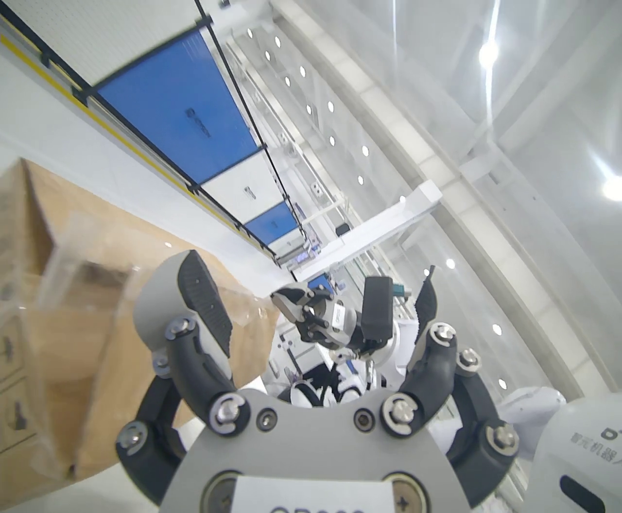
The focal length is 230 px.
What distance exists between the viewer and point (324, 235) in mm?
9118

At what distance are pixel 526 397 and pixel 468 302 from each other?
9.53 m

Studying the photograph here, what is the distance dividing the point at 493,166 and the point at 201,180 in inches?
334.62

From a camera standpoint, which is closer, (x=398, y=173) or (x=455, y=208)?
(x=455, y=208)

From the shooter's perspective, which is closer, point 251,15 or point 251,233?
point 251,233

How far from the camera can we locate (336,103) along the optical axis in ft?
29.75

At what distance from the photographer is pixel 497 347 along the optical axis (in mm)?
7948

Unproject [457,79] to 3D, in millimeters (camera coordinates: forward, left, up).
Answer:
(6520, -4105, 5228)

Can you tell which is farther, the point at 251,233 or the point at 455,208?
the point at 455,208

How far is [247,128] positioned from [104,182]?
5.377ft

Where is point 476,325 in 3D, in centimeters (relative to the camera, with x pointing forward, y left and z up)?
(834.2, -581.1, -255.8)

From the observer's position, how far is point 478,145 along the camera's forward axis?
23.857 feet

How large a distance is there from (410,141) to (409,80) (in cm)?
205.0

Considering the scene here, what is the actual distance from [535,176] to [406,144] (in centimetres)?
388.5

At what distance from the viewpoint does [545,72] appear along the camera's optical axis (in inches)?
184.97

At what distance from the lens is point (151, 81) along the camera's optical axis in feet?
5.77

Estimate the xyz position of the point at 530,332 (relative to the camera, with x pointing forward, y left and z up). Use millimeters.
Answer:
(6869, -6628, -2392)

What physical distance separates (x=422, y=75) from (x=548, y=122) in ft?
13.03

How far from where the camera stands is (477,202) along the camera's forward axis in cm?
736.3

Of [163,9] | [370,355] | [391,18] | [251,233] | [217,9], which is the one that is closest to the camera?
[370,355]

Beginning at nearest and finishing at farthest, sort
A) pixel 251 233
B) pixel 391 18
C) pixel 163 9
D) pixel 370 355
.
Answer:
pixel 370 355
pixel 163 9
pixel 251 233
pixel 391 18

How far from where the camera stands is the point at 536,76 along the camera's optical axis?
16.139 feet

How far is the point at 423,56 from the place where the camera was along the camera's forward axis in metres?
6.81
